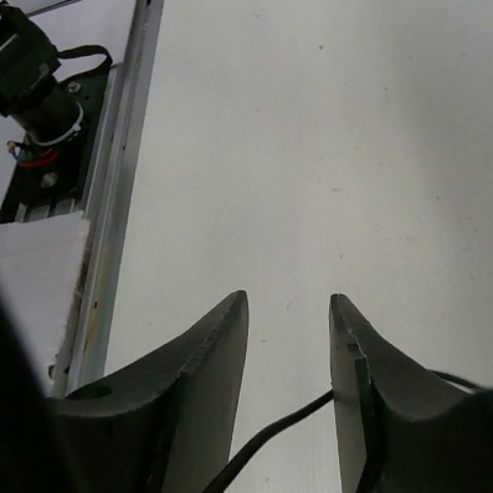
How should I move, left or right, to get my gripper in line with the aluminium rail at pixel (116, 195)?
left
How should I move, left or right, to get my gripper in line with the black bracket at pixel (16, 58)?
left
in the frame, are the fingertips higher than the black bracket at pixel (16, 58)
no
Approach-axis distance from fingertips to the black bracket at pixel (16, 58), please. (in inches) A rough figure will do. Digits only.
13
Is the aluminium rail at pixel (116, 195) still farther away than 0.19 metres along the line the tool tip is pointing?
yes
